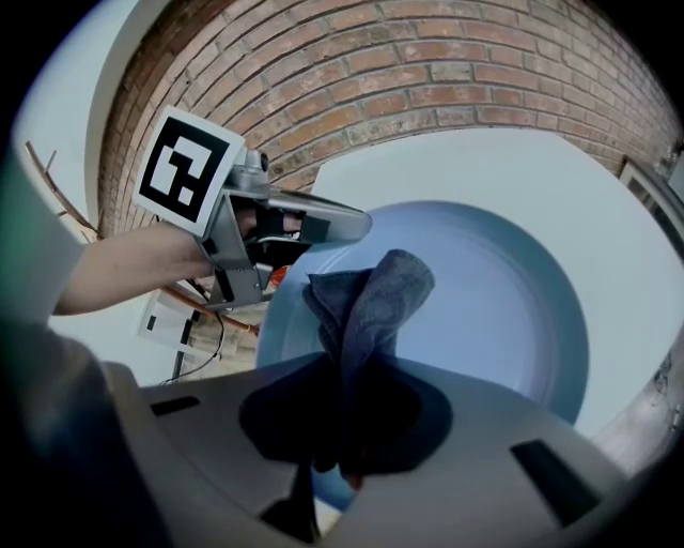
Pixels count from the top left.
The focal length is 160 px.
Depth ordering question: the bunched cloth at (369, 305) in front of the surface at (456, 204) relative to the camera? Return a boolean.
true
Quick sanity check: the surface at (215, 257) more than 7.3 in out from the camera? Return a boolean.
false
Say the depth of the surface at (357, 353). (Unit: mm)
87 mm
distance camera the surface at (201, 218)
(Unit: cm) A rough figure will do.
7 cm
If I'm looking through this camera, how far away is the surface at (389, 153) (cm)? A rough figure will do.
33 cm
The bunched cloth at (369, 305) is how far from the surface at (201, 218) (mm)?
111 mm
